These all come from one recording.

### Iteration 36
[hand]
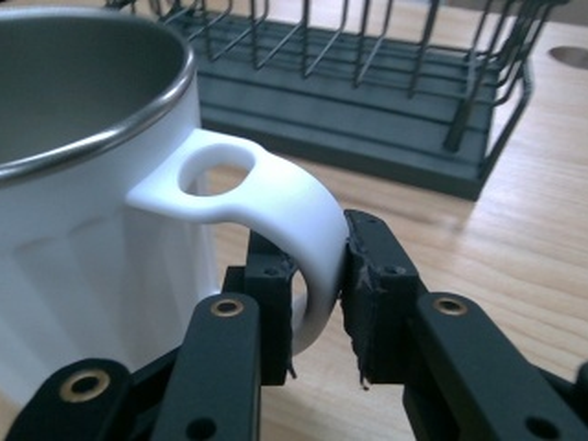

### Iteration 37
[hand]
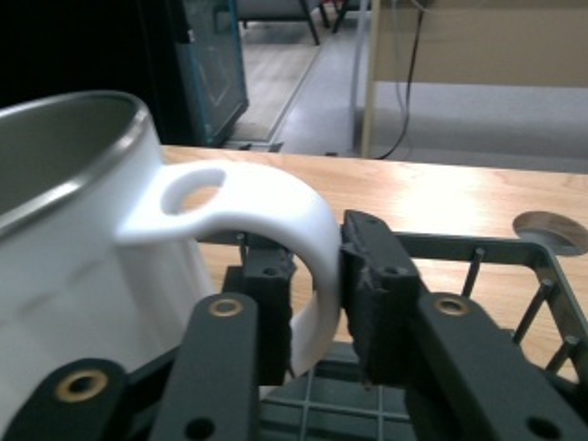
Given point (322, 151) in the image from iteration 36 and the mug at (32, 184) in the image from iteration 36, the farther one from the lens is point (322, 151) in the image from iteration 36.
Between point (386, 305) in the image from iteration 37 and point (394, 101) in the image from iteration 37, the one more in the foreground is point (386, 305) in the image from iteration 37.
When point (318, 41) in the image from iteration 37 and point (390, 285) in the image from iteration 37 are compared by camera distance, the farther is point (318, 41) in the image from iteration 37.
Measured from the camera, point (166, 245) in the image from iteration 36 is 8.6 cm away.
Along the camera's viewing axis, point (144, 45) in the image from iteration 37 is 117.6 cm out.
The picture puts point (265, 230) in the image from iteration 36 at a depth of 7.7 cm.
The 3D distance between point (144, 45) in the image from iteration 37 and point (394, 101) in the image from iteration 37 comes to 127.5 cm.
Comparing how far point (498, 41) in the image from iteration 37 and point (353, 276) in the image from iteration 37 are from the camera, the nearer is point (353, 276) in the image from iteration 37.
